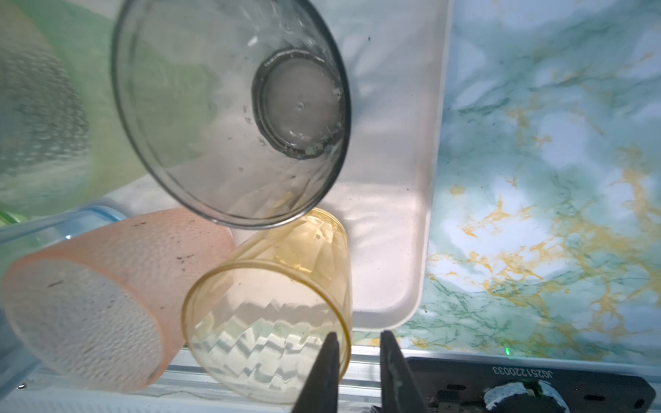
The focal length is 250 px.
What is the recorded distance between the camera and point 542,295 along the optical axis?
16.9 centimetres

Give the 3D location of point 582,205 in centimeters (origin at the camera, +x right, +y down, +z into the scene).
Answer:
(16.0, 0.0, 14.5)

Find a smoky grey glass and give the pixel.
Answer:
(228, 101)

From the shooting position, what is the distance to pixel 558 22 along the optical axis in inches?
4.62

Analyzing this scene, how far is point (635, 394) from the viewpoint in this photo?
17.9 centimetres

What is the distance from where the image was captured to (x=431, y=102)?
0.452 feet

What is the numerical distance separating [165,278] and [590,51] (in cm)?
23.7

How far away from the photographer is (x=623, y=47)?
0.379ft

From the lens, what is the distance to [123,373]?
134 millimetres

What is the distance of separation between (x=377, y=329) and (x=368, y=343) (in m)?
0.027

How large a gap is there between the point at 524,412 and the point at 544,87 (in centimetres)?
22.5

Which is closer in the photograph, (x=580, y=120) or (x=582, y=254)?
(x=580, y=120)

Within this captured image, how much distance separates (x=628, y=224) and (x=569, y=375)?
0.123 metres

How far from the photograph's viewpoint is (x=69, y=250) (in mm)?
112

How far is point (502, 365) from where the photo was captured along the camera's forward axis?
194 mm

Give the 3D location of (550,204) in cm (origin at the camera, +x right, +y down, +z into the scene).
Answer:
(14.0, -0.1, 14.7)

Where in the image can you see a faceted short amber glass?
[266, 307]

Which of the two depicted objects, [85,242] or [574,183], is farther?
[574,183]

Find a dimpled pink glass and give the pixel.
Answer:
(96,295)

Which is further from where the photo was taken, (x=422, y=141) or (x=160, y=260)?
(x=422, y=141)
